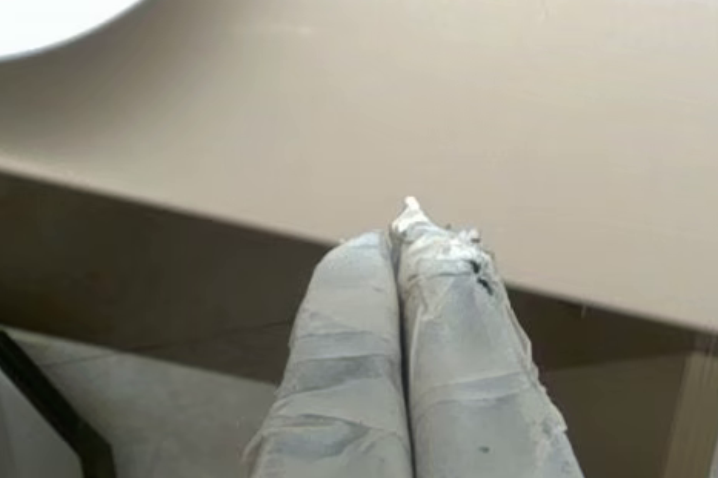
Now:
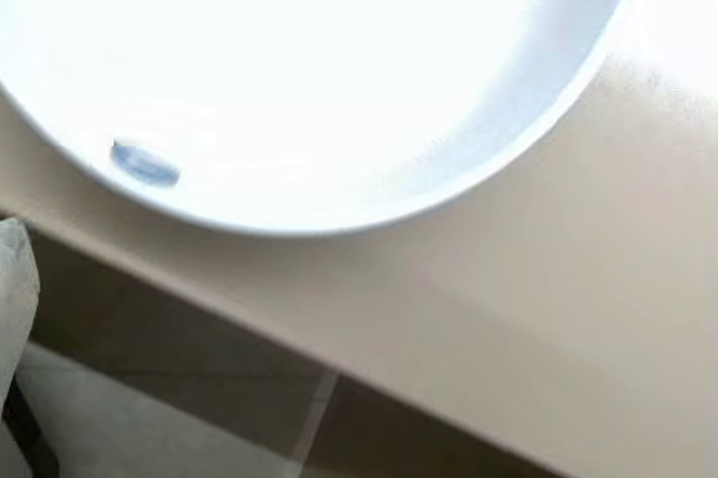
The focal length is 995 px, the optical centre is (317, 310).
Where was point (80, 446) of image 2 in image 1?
[128, 427]
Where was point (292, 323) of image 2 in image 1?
[128, 176]
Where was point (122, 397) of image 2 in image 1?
[155, 372]
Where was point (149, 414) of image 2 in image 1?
[185, 382]
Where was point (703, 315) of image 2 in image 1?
[514, 83]
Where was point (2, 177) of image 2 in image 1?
out of view
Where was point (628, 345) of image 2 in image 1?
[449, 127]
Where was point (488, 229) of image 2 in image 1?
[286, 46]
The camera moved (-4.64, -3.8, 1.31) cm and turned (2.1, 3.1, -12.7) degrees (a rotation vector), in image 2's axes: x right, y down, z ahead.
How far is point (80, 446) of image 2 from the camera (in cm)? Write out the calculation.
In image 1: (128, 427)
Lens distortion: small
Corrected for the turn = (128, 427) rotated by (-2.1, -3.1, 12.7) degrees = (45, 414)
Disparity in x = 45 - 80 = -35 px
Pixels from centre = 45 - 317 = -272 px
Depth = (focal length * move right - pixels from centre * move ahead) / disparity = (995 * (-4.64) - (-272) * 1.31) / (-35) = (-4616.8 - (-356.32)) / (-35) = -4260.48 / (-35) = 121.7 cm
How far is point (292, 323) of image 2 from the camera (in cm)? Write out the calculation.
In image 1: (128, 176)
Lens distortion: small
Corrected for the turn = (128, 176) rotated by (-2.1, -3.1, 12.7) degrees = (104, 167)
Disparity in x = 104 - 292 = -188 px
Pixels from centre = 104 - 317 = -213 px
Depth = (focal length * move right - pixels from centre * move ahead) / disparity = (995 * (-4.64) - (-213) * 1.31) / (-188) = (-4616.8 - (-279.03)) / (-188) = -4337.77 / (-188) = 23.1 cm
